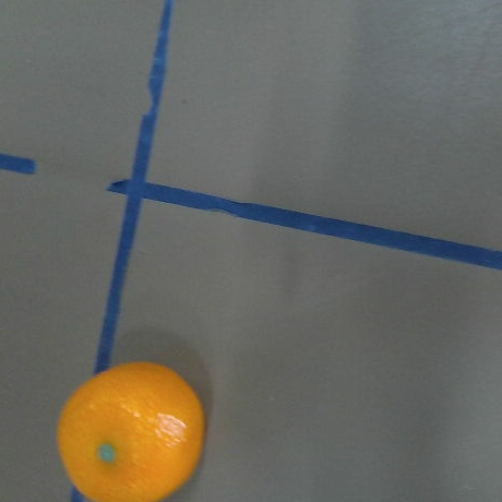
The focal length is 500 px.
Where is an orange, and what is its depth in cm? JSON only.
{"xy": [130, 437], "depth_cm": 25.6}
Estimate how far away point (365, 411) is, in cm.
28.5
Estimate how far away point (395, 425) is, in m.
0.282
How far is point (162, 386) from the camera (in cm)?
27.2
